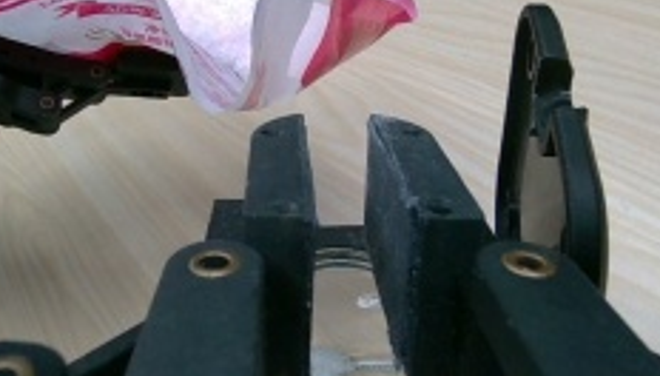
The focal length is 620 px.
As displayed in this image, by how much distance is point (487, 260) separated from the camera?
7.3 cm

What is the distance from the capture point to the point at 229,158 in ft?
1.182

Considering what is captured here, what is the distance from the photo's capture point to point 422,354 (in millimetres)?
84

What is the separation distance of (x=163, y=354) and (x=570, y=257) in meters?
0.047

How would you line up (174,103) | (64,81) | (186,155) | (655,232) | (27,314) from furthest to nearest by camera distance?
(174,103) > (186,155) > (27,314) > (655,232) > (64,81)

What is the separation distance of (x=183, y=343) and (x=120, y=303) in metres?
0.263

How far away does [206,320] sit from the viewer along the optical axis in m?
0.062

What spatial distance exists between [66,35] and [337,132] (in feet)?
0.635

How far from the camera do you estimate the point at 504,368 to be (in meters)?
0.065

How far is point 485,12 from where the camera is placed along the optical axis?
40.8cm

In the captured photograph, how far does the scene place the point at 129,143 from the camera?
389mm

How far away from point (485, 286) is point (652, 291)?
219 mm

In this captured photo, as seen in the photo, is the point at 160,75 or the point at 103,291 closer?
the point at 160,75

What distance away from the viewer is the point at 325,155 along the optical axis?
345 millimetres

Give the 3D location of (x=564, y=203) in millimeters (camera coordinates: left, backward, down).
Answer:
(-28, -76, 2)

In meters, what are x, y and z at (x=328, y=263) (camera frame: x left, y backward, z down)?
(0.001, -0.202, 0.024)

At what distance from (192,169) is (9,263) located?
0.113 m

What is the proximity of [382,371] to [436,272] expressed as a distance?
0.607 ft

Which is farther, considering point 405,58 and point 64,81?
point 405,58

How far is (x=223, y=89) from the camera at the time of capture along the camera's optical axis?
0.171m

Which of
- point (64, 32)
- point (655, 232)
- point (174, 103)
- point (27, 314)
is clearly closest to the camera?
point (64, 32)

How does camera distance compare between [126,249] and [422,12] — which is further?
[422,12]

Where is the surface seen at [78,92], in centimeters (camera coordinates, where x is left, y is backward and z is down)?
(9.5, -22.3, -3.6)
